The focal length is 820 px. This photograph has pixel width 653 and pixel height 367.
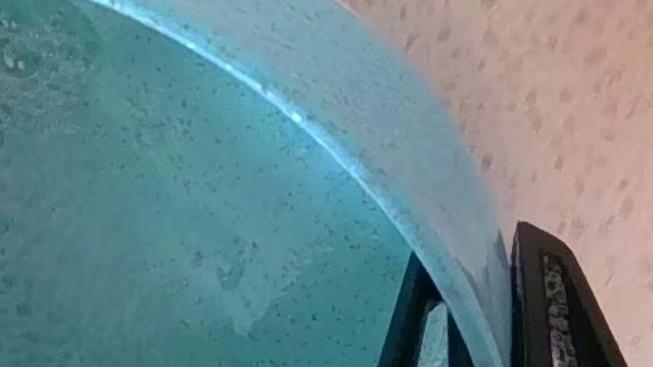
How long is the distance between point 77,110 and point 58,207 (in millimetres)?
25

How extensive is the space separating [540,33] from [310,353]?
0.096 meters

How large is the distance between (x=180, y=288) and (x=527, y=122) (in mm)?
96

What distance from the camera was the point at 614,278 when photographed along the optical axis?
216 mm

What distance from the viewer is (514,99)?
8.04 inches

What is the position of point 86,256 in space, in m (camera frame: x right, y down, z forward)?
(-0.057, 0.018, 0.201)

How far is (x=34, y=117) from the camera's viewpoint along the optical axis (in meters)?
0.187

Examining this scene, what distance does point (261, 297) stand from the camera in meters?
0.199

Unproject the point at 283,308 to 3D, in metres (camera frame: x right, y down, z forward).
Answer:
(-0.010, 0.030, 0.197)

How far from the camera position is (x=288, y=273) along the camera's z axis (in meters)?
0.195

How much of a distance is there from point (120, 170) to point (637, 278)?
137 mm

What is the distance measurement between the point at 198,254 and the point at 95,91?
0.149 feet

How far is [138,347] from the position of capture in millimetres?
205

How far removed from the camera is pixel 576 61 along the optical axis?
20.3cm

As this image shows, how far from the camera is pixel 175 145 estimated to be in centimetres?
19.0

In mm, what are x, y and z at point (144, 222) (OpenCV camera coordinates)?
(-43, 10, 201)

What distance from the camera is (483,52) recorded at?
0.201 m
